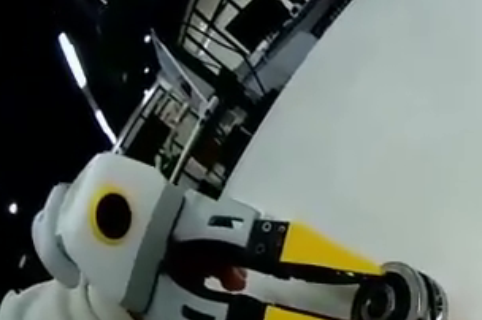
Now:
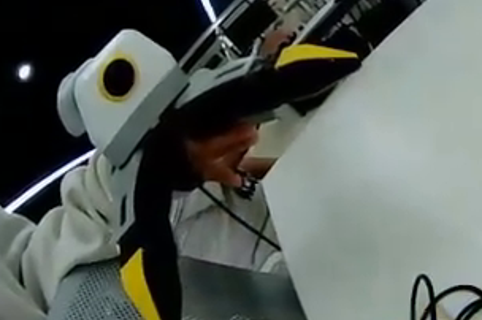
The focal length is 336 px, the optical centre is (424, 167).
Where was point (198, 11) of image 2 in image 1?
[99, 133]
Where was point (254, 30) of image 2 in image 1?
[153, 147]
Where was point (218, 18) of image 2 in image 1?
[118, 138]
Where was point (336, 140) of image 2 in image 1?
hidden
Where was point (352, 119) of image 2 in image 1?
hidden
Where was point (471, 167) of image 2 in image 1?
hidden
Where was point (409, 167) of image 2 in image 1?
hidden
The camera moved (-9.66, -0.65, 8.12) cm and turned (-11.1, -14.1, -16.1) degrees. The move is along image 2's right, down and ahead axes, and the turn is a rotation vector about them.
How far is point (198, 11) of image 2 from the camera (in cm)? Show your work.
Same point in image 1: (99, 133)
Lens distortion: too large to triangulate
Depth ≈ 389.5 cm
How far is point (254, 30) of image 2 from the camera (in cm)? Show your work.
Same point in image 1: (153, 147)
Lens distortion: too large to triangulate
Depth ≈ 311.6 cm
